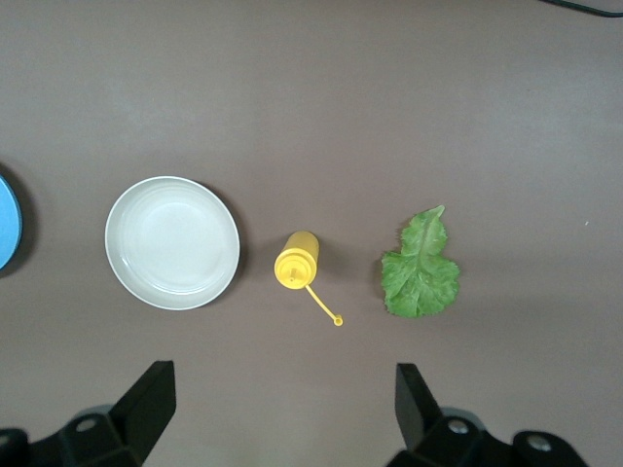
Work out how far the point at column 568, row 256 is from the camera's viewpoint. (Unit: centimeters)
54.8 centimeters
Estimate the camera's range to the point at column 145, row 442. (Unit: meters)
0.124 meters
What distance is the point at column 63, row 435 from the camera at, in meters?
0.102 meters
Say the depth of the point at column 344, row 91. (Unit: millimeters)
520 millimeters
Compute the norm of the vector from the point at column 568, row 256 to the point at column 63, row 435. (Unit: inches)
24.7 inches
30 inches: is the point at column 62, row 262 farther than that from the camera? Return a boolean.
false
